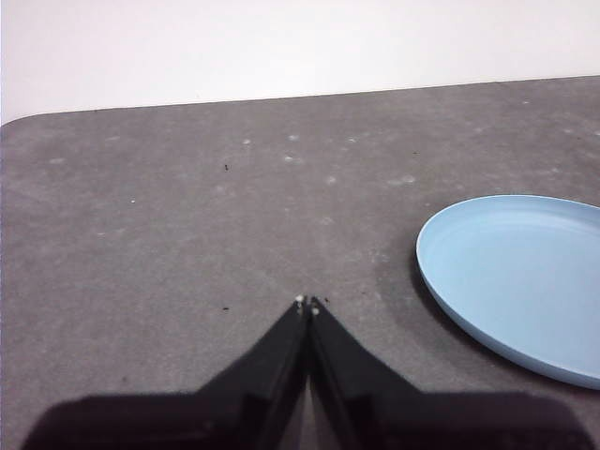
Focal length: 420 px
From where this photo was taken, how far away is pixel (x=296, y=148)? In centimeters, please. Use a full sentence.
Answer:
From where the picture was taken, pixel (x=296, y=148) is about 56.1 centimeters away.
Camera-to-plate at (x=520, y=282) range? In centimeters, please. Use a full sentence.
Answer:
The distance between the lens and the plate at (x=520, y=282) is 32.0 centimeters.
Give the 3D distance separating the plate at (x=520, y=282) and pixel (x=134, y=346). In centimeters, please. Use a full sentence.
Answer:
The real-world distance between the plate at (x=520, y=282) and pixel (x=134, y=346) is approximately 27.7 centimeters.
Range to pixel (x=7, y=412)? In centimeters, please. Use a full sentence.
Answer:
In camera coordinates, pixel (x=7, y=412) has a depth of 23.9 centimeters.
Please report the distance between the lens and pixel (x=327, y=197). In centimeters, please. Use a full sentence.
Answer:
Pixel (x=327, y=197) sits 44.6 centimeters from the camera.
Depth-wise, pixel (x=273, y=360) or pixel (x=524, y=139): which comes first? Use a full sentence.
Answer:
Between pixel (x=273, y=360) and pixel (x=524, y=139), the one closer to the camera is pixel (x=273, y=360).
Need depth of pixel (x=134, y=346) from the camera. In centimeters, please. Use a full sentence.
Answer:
Along the camera's viewing axis, pixel (x=134, y=346) is 27.8 centimeters out.
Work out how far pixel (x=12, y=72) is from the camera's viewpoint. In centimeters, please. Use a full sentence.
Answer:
The photo places pixel (x=12, y=72) at a depth of 66.4 centimeters.
